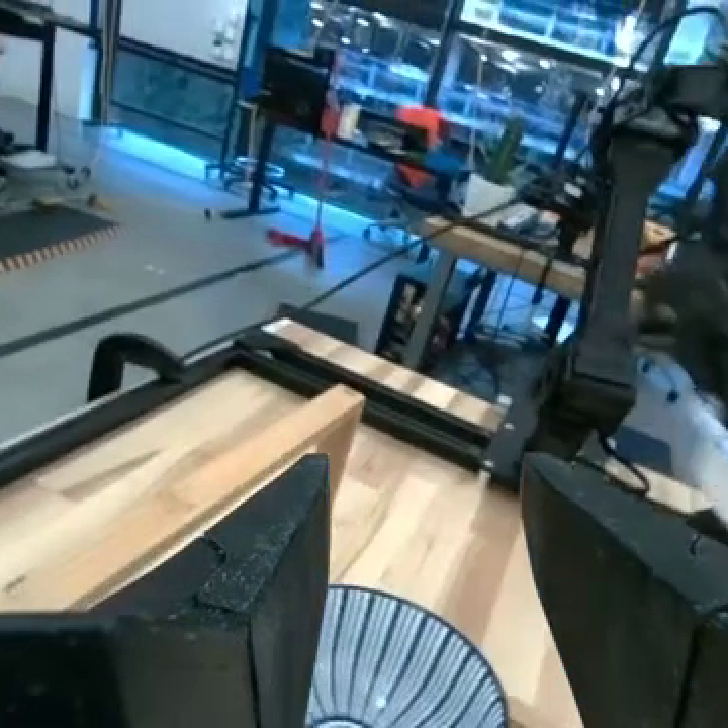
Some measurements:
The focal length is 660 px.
The small bowl near 403,658 has a depth from the camera of 32 cm.
In the wrist camera image, pointing straight at the small bowl near 403,658 requires the gripper to move down.
